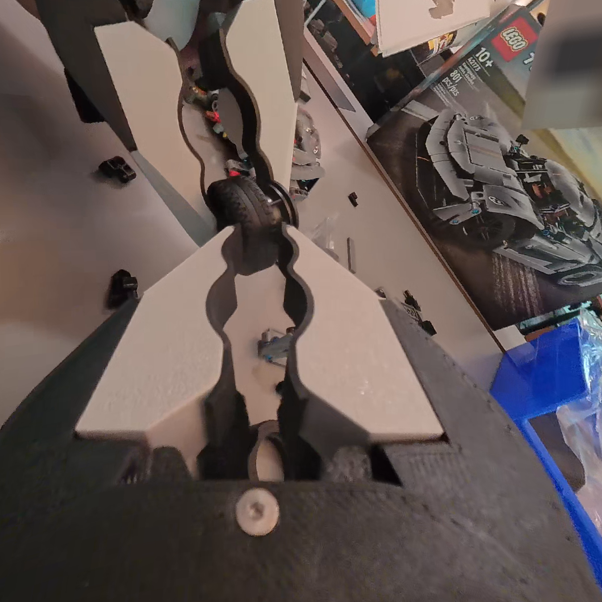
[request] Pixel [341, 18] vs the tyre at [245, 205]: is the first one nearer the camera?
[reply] No.
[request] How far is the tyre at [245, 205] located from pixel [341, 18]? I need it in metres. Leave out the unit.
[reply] 2.068
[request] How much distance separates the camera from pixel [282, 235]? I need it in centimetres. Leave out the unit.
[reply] 12.2
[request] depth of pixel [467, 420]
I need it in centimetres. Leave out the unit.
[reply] 7.3
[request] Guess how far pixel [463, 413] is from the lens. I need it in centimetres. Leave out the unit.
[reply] 7.4
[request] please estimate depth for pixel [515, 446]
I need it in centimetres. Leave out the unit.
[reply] 7.0
